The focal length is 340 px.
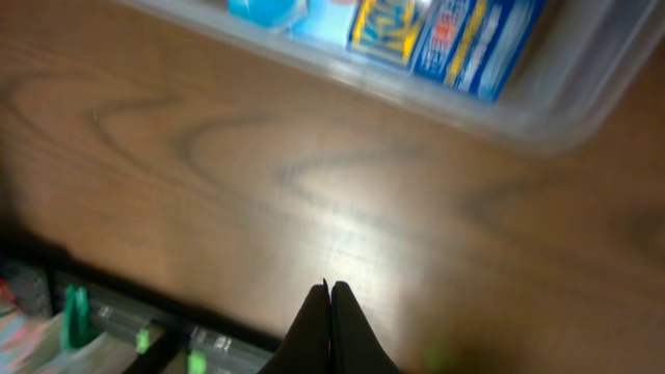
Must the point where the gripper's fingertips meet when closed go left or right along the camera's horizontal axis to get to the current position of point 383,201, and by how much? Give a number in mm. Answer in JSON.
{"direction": "right", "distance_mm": 40}

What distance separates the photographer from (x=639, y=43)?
0.595ft

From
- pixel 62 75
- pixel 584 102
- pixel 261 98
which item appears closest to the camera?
pixel 584 102

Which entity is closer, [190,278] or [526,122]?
[526,122]

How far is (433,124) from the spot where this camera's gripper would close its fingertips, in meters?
0.164

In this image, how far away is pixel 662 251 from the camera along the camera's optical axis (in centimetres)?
20.7

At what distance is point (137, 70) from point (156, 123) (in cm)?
4.5

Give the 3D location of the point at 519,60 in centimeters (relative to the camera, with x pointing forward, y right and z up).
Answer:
(19.9, 11.3, 7.4)

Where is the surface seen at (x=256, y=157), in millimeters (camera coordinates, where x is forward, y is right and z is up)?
(269, -58, 22)

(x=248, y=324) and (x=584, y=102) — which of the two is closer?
(x=584, y=102)

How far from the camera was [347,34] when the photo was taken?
21.3 centimetres

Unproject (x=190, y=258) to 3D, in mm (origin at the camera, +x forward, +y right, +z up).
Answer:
(321, -133, -69)

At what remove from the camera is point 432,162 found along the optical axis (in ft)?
0.757

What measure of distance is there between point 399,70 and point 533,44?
0.078 meters

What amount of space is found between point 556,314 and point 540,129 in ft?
0.437

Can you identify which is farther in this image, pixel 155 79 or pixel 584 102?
pixel 155 79

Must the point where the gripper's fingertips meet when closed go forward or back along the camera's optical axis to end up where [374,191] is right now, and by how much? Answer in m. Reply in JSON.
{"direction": "forward", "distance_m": 0.154}

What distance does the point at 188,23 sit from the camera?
252 millimetres

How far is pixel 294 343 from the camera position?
0.062 metres

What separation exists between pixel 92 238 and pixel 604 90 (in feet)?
1.486

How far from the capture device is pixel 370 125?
235 millimetres

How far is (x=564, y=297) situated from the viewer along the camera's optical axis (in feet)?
0.760

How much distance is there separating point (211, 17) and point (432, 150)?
0.186 metres

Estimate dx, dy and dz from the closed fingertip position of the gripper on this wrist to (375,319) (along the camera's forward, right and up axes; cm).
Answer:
(18.7, 3.9, -7.7)

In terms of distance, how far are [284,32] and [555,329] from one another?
285 millimetres

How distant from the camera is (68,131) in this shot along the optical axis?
0.320m

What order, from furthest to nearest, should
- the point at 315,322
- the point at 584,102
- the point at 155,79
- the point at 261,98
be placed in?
the point at 155,79 → the point at 261,98 → the point at 584,102 → the point at 315,322
